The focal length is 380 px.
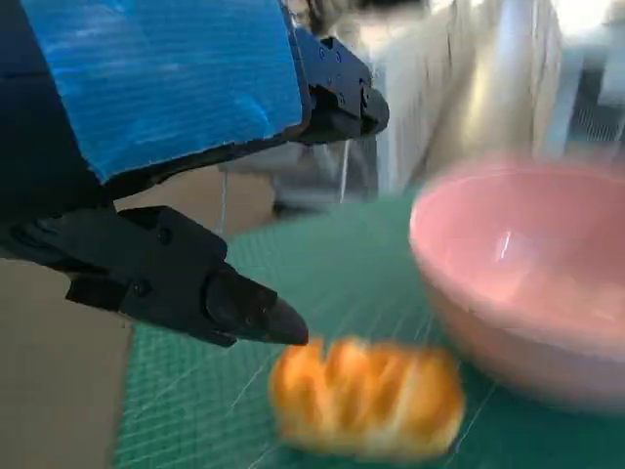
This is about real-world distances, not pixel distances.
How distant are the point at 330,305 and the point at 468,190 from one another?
147 millimetres

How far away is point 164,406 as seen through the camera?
0.882ft

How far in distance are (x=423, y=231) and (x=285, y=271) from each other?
16.0 centimetres

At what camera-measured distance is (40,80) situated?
1.89 inches

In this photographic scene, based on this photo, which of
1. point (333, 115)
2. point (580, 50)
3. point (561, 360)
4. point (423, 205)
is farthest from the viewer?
point (580, 50)

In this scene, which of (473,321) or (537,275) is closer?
(473,321)

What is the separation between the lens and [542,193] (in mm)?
309

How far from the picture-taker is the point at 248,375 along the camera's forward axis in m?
0.28

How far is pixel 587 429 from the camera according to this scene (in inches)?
8.71

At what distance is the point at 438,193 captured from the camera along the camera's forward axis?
11.11 inches

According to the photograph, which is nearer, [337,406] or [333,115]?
[333,115]

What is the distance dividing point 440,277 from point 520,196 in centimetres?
14.7

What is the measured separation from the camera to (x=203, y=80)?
6.1cm

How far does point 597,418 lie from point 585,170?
0.18 metres

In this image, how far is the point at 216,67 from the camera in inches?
2.44

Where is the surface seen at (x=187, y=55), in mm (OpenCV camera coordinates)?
(-19, -28, 58)

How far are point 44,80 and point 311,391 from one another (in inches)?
8.08

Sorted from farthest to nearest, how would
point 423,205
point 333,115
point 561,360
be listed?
point 423,205, point 561,360, point 333,115

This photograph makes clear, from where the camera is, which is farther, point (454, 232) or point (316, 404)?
point (454, 232)

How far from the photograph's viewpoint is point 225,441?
0.798ft

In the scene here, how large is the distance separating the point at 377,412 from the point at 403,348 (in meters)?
0.09

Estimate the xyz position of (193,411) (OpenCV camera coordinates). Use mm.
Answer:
(-81, 121, 263)

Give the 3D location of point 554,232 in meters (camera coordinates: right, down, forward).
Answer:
(0.201, -0.004, 0.315)
